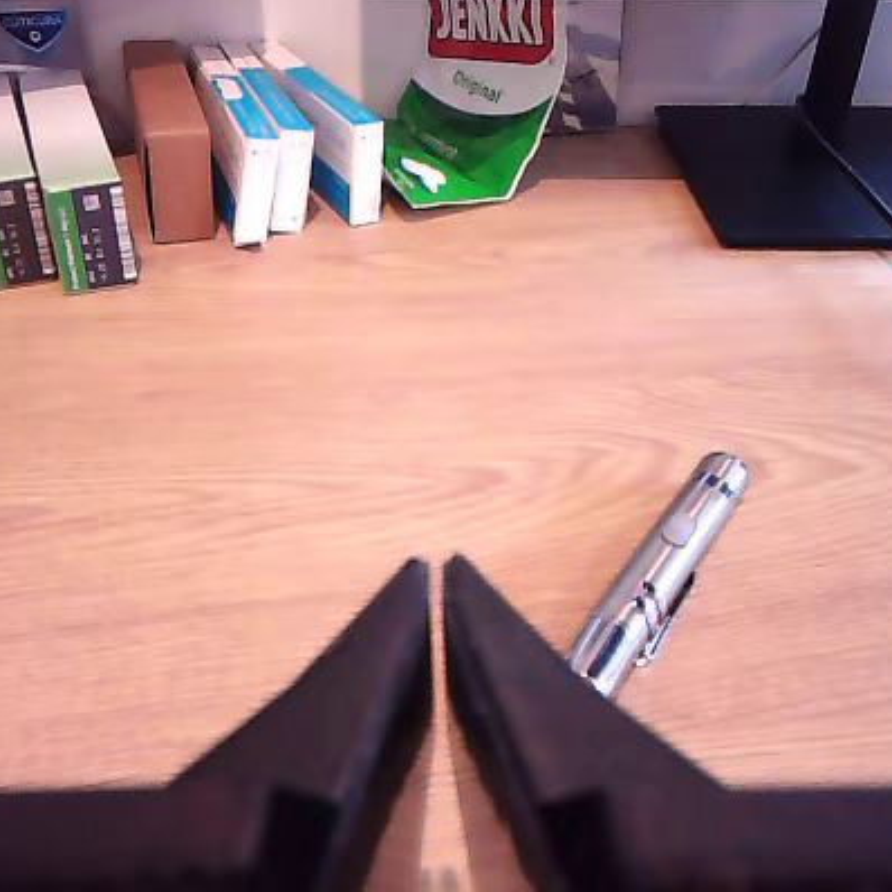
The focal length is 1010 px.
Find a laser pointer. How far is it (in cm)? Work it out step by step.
Pixel: (660, 568)
Opposite edges: (634, 551), (691, 587)
Apparent size = √((691 − 634)² + (587 − 551)²) = 67 px
True size ≈ 1.9 cm
Depth = focal length × true size / apparent size = 1010 × 1.9 / 67 = 28.6 cm
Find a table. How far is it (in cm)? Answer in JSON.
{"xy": [229, 444], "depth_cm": 35.7}
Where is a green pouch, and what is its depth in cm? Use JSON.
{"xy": [478, 95], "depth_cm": 56.2}
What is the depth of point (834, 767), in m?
0.25
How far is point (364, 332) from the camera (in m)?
0.42
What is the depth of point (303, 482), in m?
0.34
